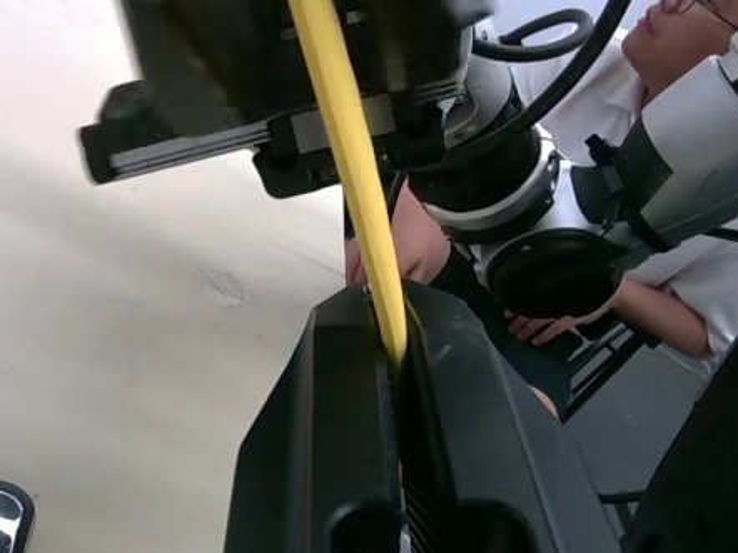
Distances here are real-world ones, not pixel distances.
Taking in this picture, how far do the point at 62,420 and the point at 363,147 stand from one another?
17.6 cm

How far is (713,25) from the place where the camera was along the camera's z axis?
893 millimetres

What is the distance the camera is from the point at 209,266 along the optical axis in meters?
0.31

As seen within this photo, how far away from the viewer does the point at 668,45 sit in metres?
0.92

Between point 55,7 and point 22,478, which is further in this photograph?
point 55,7

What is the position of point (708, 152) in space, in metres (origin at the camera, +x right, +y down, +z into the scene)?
(0.143, -0.052, 0.279)

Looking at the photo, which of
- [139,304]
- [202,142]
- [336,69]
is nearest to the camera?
[336,69]

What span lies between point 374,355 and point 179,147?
0.11 m

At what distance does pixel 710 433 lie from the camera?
24.6 centimetres

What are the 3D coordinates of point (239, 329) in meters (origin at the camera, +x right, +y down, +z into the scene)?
(-0.057, 0.023, 0.284)

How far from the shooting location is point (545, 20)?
0.905 ft

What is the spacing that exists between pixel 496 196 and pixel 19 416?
0.672 ft

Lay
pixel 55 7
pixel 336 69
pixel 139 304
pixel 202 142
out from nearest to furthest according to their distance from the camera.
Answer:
pixel 336 69 < pixel 202 142 < pixel 139 304 < pixel 55 7

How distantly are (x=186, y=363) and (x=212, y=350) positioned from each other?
0.65 inches

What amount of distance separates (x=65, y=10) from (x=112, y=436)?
34.9cm

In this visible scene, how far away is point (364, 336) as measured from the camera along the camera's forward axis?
7.4 centimetres

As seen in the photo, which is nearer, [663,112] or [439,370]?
[439,370]

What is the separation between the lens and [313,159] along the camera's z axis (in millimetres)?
148

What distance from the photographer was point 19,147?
0.29m

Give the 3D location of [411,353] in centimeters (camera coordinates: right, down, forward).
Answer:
(0.4, 0.8, 7.3)

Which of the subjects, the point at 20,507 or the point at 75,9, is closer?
the point at 20,507

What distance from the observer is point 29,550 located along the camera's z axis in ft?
0.55

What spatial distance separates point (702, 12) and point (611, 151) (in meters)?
0.73
